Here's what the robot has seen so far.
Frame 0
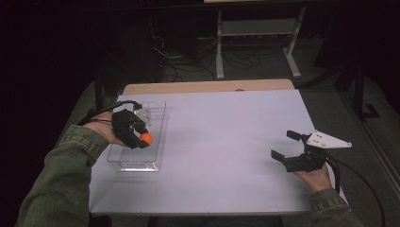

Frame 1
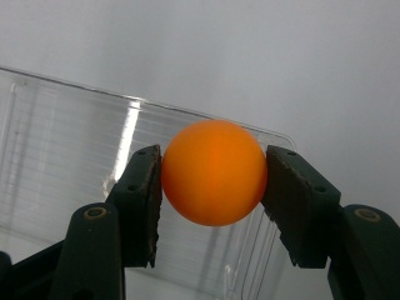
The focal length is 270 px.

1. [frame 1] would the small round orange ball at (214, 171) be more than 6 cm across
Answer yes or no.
no
